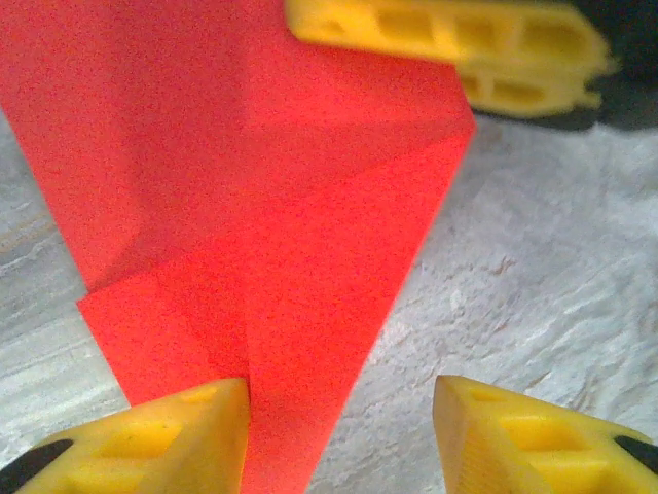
1. Find the depth of point (351,169). [cm]
8.7
2. Point (11,191) and point (576,181): which one is nearer to the camera?
point (11,191)
3. Determine whether point (460,263) is positioned farther from the camera than point (617,290). Answer yes or no.
No
4. How far would I have to move to get from point (617,290) to point (460,263) in a straight line (cm)?
8.3
